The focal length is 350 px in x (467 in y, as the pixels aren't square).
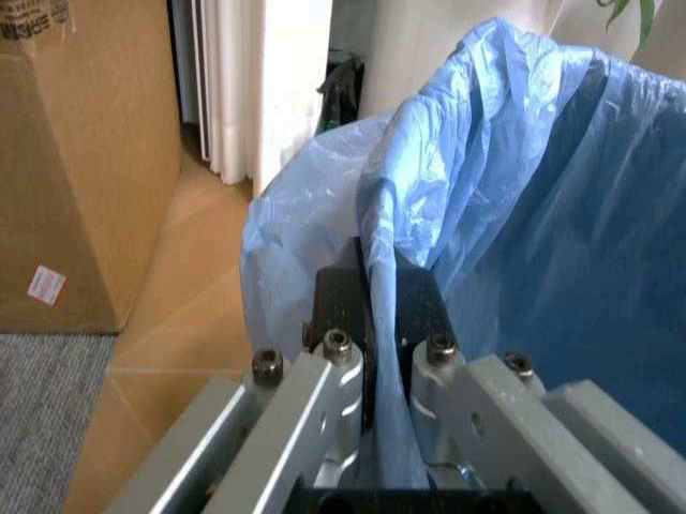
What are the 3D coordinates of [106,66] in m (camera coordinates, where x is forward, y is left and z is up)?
(0.394, 0.266, 0.163)

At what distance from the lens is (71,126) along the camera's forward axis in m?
0.345

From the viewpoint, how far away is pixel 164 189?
600 millimetres

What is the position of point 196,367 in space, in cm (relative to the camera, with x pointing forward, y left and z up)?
(47.9, 19.8, -11.3)

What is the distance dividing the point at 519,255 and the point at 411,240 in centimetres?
9.2

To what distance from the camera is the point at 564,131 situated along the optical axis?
165 millimetres

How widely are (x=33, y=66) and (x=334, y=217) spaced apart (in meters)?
0.308

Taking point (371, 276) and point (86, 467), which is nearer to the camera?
point (371, 276)

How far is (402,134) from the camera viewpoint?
0.399 feet

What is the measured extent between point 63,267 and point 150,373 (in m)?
0.140

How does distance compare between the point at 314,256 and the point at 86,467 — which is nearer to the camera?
the point at 314,256

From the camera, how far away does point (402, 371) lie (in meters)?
0.091

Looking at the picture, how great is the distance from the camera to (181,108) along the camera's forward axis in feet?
2.461

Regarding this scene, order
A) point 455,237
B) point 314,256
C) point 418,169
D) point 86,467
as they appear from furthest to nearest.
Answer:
point 86,467 → point 455,237 → point 314,256 → point 418,169

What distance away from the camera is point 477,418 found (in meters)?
0.071

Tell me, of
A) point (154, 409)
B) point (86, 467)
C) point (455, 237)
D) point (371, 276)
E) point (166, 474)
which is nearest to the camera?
point (166, 474)

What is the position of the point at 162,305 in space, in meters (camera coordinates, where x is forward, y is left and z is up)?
(0.522, 0.267, -0.053)

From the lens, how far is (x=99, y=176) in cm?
39.7

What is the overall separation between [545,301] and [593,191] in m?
0.054

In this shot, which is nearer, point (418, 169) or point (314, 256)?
point (418, 169)

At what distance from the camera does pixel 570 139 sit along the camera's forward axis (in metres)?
0.166

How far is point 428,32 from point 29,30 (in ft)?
1.835

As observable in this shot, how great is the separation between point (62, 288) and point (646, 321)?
55.4cm
